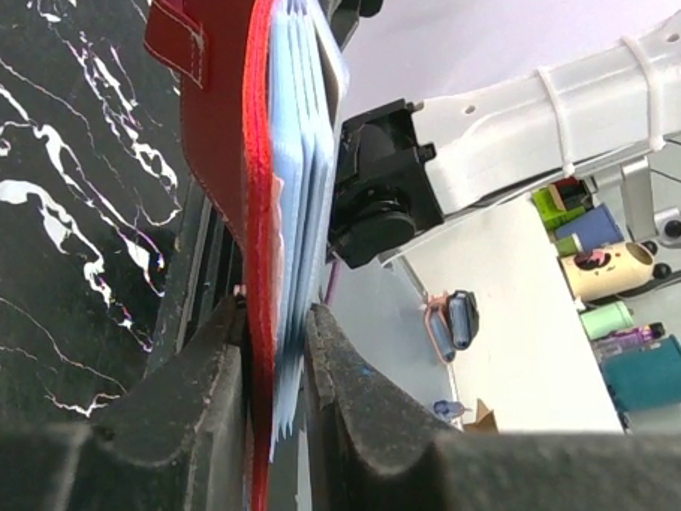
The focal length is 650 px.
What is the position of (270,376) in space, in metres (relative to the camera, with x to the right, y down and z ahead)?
(-0.013, 0.023, 0.122)

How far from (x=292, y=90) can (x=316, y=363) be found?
0.046 metres

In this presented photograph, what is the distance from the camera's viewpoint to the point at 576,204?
3306mm

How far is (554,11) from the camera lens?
2.205ft

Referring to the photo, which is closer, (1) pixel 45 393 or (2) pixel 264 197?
(2) pixel 264 197

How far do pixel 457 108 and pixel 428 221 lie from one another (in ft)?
0.244

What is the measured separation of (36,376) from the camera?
257mm

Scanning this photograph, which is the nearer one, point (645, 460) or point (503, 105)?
point (645, 460)

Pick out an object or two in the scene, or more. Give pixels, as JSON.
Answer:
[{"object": "red card holder", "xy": [226, 95]}]

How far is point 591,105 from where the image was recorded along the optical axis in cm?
38.7

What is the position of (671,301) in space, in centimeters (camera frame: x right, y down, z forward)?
(136.7, 19.1, 280.5)

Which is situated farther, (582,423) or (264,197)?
(582,423)

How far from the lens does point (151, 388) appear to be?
0.298 ft

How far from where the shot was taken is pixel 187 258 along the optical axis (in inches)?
15.87

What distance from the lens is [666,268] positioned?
2.894 meters

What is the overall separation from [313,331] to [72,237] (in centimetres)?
22.7

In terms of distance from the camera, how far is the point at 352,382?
95mm

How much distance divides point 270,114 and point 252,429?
0.058m
